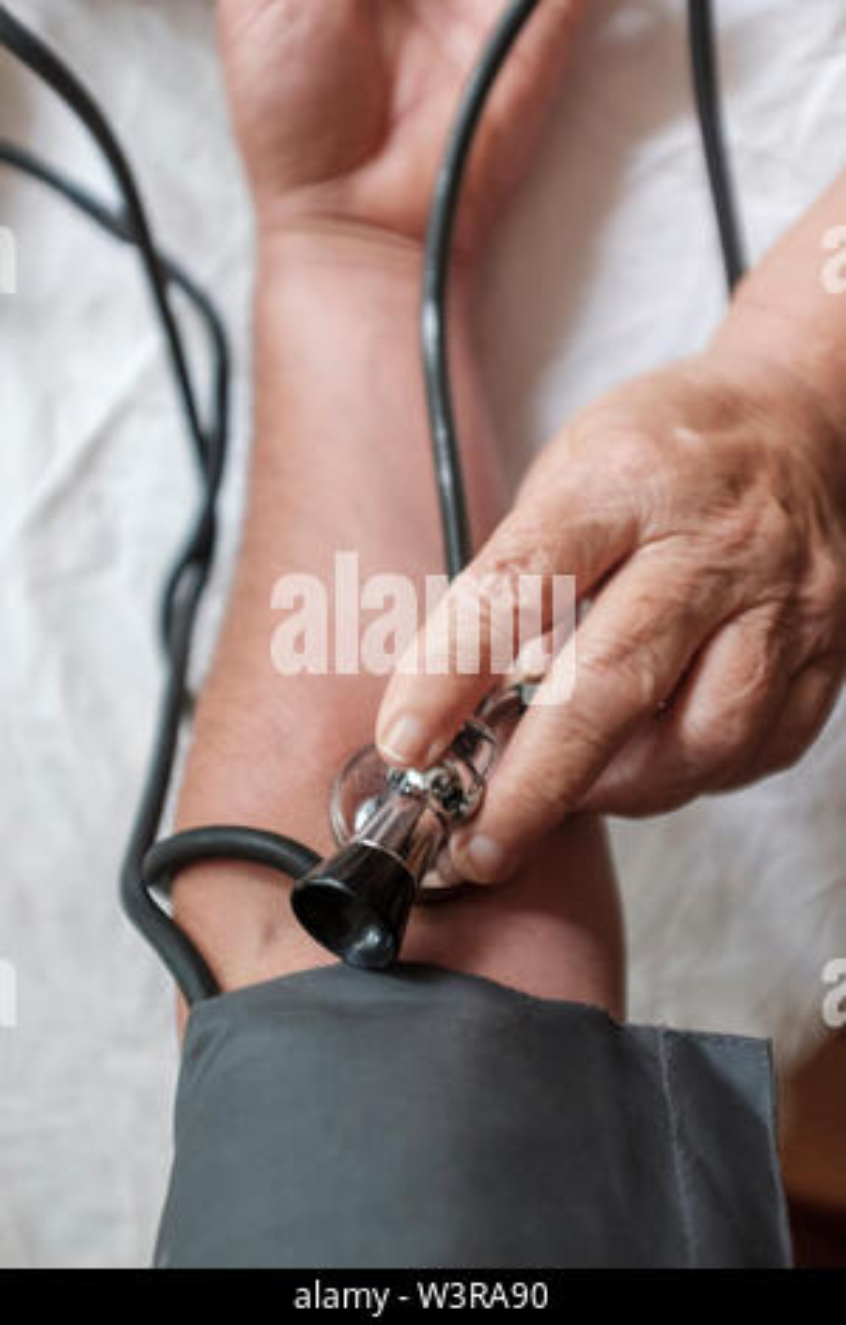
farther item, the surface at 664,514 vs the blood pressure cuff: the surface at 664,514
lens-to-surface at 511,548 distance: 0.558 m
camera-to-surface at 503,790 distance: 0.561 m
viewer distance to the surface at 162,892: 0.611 m
